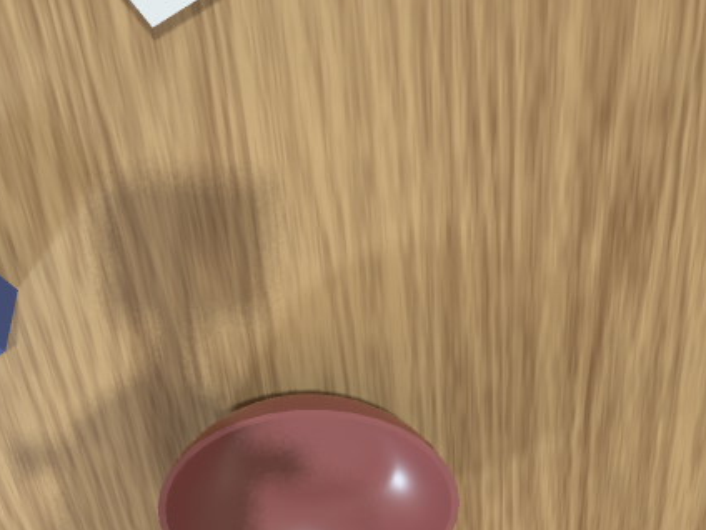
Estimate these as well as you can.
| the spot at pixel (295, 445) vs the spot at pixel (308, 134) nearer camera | the spot at pixel (308, 134) |
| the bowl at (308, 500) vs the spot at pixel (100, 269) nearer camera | the spot at pixel (100, 269) |
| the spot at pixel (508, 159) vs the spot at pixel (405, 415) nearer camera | the spot at pixel (508, 159) |
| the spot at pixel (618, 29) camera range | 39 cm |
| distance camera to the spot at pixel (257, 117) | 40 cm |
